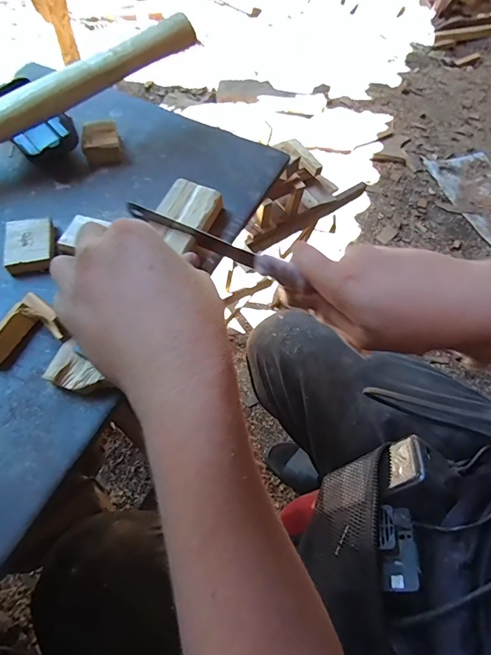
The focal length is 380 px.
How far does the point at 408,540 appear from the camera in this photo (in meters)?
0.337

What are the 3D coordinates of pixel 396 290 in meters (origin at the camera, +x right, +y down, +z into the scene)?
(0.097, -0.024, 0.246)

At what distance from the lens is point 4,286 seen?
29.0cm

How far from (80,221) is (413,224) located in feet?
4.579

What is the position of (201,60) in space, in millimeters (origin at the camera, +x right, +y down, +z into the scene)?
(-228, -1393, 1998)

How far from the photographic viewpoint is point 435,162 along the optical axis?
164.7 cm

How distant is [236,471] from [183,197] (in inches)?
9.02

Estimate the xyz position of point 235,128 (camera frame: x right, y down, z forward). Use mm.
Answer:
(-44, -875, 1681)

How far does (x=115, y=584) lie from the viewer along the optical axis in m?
0.380

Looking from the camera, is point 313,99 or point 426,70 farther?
point 426,70

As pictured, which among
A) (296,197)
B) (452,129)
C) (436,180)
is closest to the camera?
(296,197)

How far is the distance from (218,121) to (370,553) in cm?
173.1

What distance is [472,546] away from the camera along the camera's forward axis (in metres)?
0.312

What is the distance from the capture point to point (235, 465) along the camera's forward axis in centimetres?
18.1

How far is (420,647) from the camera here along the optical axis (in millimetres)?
287

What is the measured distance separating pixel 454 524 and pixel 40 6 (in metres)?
1.957

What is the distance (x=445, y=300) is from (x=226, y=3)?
279.7cm

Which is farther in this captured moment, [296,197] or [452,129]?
[452,129]

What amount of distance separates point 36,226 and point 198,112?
5.233ft

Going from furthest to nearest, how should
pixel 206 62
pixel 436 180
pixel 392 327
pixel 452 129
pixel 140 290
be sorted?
pixel 206 62 → pixel 452 129 → pixel 436 180 → pixel 392 327 → pixel 140 290

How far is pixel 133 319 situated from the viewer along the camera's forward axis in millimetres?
191

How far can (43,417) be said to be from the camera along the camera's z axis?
0.243 meters

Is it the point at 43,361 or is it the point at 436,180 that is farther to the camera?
the point at 436,180
